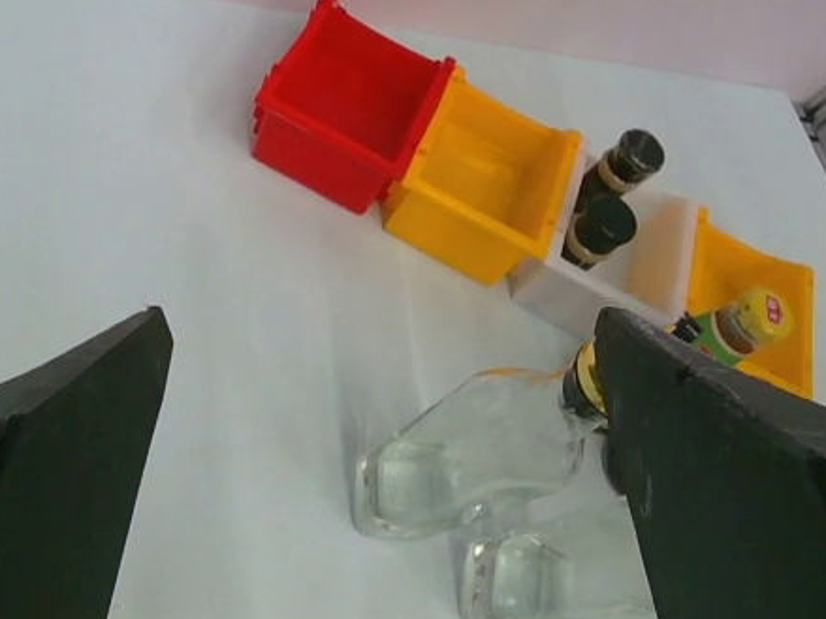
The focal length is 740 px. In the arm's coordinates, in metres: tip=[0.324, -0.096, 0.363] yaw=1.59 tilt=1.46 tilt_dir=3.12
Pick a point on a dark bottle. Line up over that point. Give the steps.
Dark bottle: pixel (601, 228)
Where the gripper would land: (185, 575)
Offset right in the picture ≈ 0.257 m
Offset up in the picture ≈ 0.234 m
Picture right, in the arm's axes = (cos(yaw), sin(yaw)) = (cos(1.59), sin(1.59)) = (-0.019, 1.000)
Picture up, in the arm's axes = (-sin(yaw), cos(yaw)) = (-1.000, -0.019)
Move = offset right × picture right + offset up × picture up = 0.257 × (-0.019, 1.000) + 0.234 × (-1.000, -0.019) = (-0.239, 0.253) m
Goal = tip + move = (0.324, -0.096) + (-0.239, 0.253) = (0.085, 0.157) m
Length of the move = √((-0.239)² + 0.253²) = 0.348 m
Lined up before moving (within 0.02 m)? 0.348 ≥ 0.02, so no
